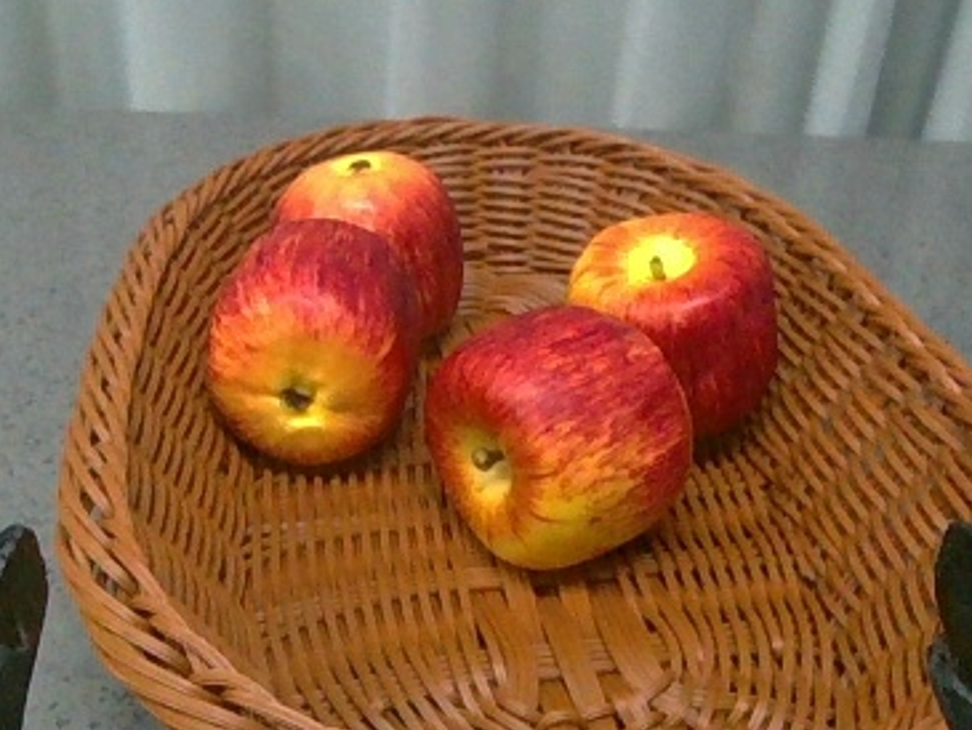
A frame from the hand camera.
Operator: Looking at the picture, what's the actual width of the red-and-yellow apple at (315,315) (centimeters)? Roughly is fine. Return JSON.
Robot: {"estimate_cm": 6}
